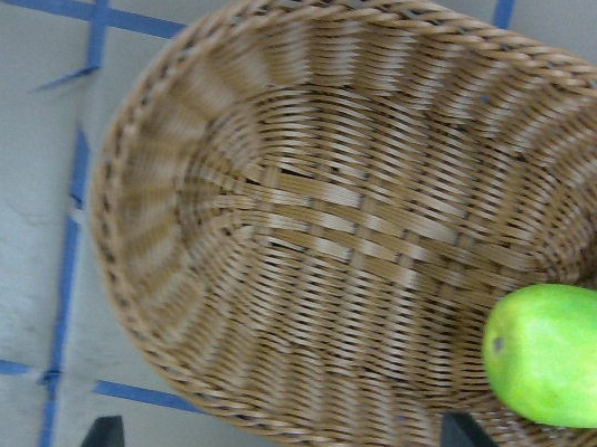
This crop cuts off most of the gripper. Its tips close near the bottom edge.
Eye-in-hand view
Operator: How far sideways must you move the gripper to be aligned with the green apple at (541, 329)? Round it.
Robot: 15cm to the right to line up with the green apple at (541, 329).
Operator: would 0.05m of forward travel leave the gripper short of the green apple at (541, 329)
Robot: yes
